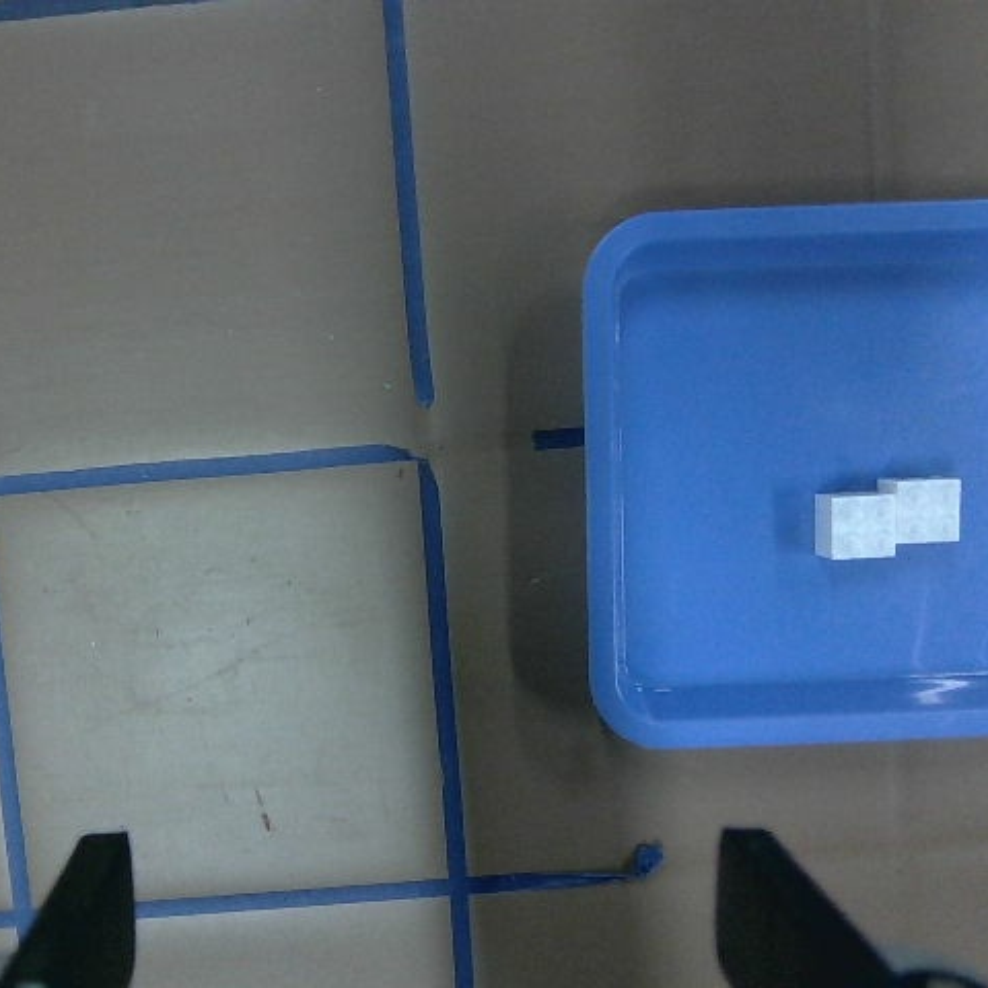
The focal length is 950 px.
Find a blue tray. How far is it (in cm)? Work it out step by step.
Position in the image: (783, 359)
Endpoints: (795, 209), (804, 742)
Span in the image = √((804 − 795)² + (742 − 209)²) = 533 px
Actual span ≈ 26.5 cm
Distance from the camera = focal length × actual span ÷ span in the image = 950 × 26.5 ÷ 533 = 47.2 cm
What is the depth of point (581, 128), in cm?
48.7
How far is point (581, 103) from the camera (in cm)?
48.6
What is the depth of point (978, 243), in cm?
47.5
